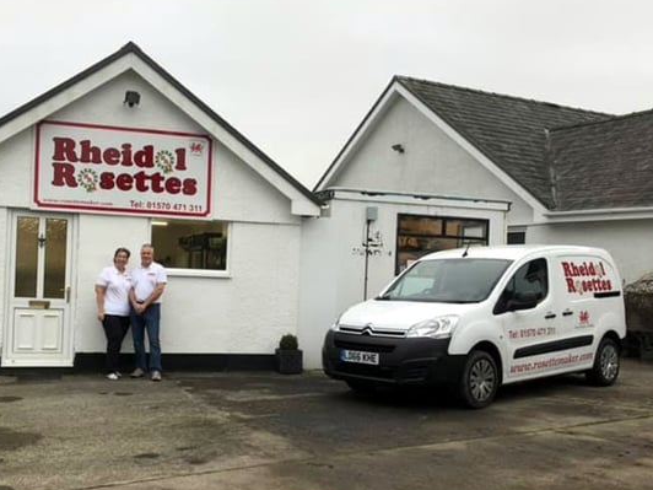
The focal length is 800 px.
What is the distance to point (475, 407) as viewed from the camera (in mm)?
9155

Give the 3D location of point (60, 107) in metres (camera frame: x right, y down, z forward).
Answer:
(-3.74, -1.93, 11.11)

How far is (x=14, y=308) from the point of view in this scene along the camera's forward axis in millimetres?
11121

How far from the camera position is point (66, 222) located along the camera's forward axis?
11438mm

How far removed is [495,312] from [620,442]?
2.19 metres

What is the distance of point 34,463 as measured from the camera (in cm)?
654

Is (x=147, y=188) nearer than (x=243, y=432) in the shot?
No

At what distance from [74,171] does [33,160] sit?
0.57 meters

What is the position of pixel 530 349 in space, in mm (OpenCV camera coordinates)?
(2511, 1283, 9840)

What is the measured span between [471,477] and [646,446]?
2220 mm

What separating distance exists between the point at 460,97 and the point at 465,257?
39.3 feet

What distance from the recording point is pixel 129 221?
1170 centimetres

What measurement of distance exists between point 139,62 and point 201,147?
1553mm

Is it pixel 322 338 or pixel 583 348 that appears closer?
pixel 583 348

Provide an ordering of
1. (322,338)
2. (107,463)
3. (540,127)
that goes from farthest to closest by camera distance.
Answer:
(540,127) → (322,338) → (107,463)

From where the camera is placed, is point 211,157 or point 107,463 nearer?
point 107,463

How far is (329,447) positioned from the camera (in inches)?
286

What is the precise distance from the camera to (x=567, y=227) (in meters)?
17.6

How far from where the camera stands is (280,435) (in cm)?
774

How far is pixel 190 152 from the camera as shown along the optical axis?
12.0 metres

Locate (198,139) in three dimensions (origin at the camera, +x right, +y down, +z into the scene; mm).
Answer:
(-1954, -1608, 12079)

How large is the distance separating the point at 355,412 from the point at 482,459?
231cm

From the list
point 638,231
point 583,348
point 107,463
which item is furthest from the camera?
point 638,231
